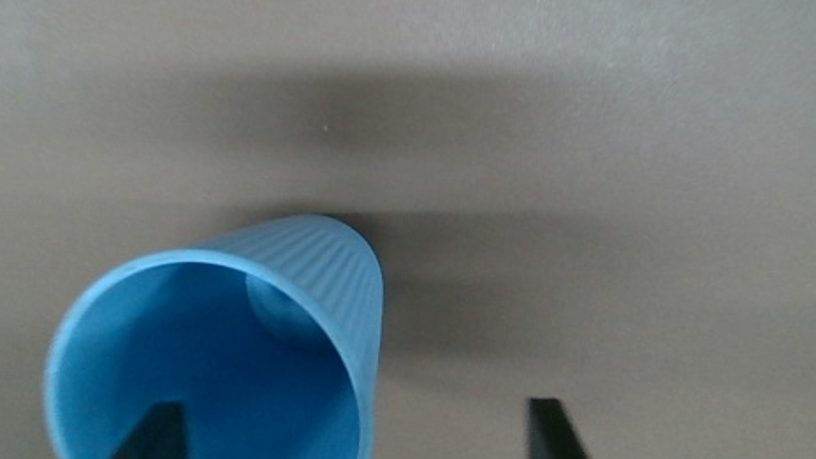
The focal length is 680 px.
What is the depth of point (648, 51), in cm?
24.6
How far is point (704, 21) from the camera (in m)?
0.242
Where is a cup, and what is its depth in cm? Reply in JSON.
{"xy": [250, 327], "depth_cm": 26.8}
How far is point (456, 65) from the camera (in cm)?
25.4
